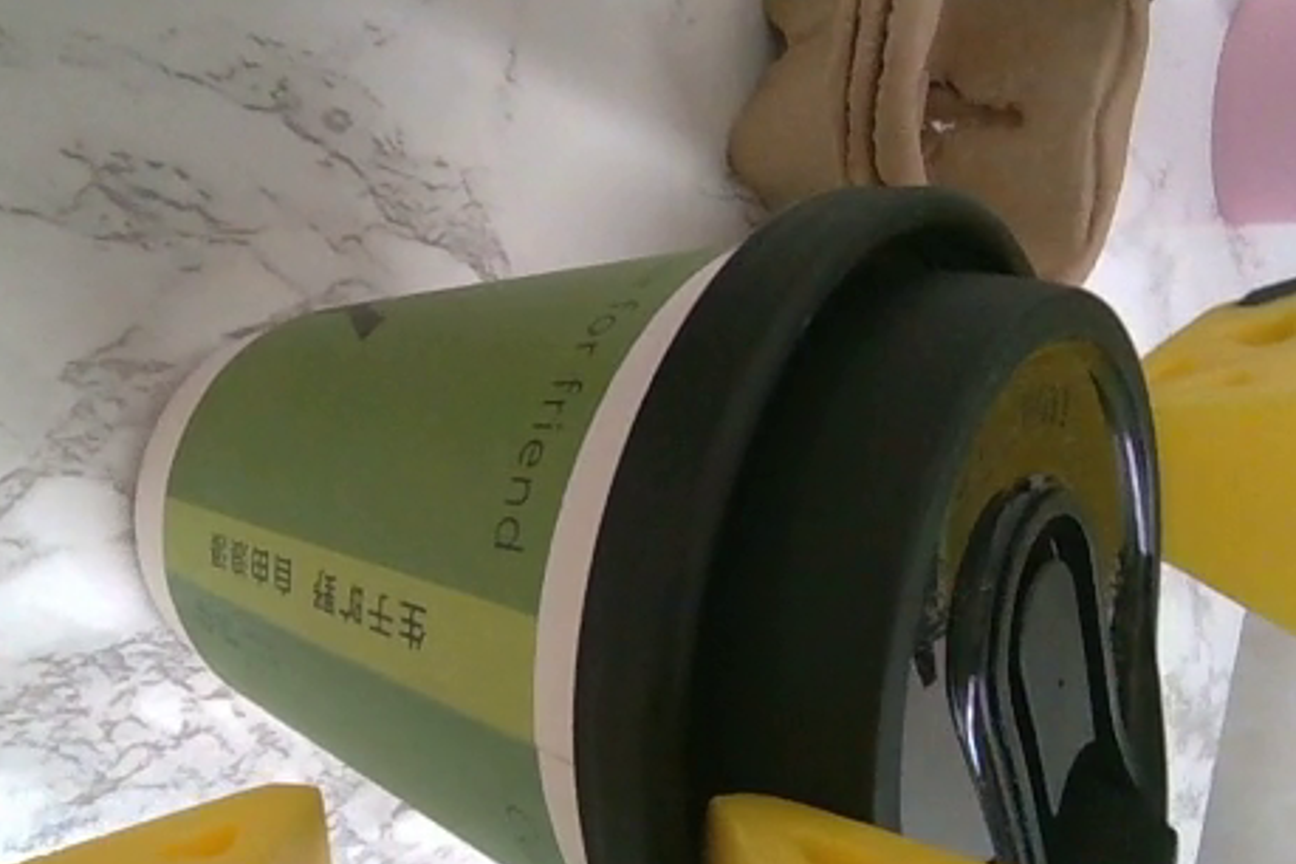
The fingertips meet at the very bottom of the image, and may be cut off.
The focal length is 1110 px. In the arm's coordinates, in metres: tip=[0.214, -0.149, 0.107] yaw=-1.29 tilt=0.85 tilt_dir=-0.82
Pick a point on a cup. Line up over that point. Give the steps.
Cup: at (464, 526)
Going straight down, the gripper lands at: (524, 845)
Gap right in the picture ≈ 0.005 m, after correcting for the viewing angle (in raw pixels, the point is left of the landing spot)
Gap up in the picture ≈ 0.026 m
Picture right, in the arm's axes = (cos(yaw), sin(yaw)) = (cos(-1.29), sin(-1.29)) = (0.277, -0.961)
Picture up, in the arm's axes = (-sin(yaw), cos(yaw)) = (0.961, 0.277)
Move = gap right · picture right + gap up · picture up = 0.005 · (0.277, -0.961) + 0.026 · (0.961, 0.277) = (0.026, 0.002) m
Target = tip + move = (0.214, -0.149) + (0.026, 0.002) = (0.240, -0.147) m
Length of the move = √(0.026² + 0.002²) = 0.026 m
Lined up to begin with (within 0.02 m)? 0.026 ≥ 0.02, so no
